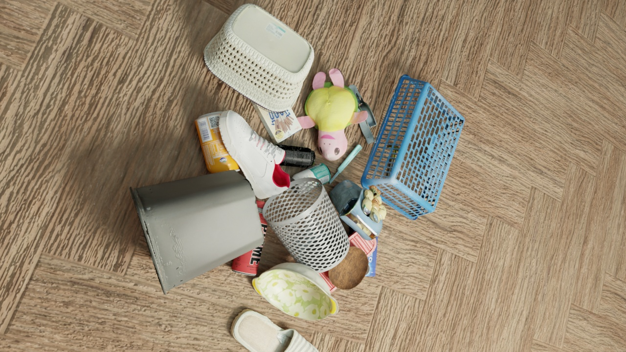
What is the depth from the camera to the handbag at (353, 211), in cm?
114.2
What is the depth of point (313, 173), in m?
1.133
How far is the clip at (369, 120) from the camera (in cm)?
119.3
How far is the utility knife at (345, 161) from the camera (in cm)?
123.4
